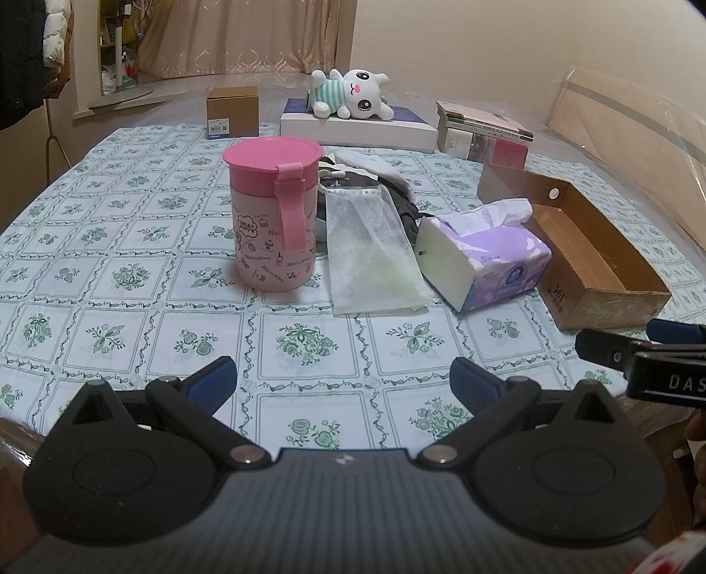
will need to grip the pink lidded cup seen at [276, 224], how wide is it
7.8 cm.
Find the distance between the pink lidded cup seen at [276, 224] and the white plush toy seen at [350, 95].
48.9 cm.
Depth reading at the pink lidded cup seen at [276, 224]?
27.8 cm.
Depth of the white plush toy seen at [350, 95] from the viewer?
62.0 cm.
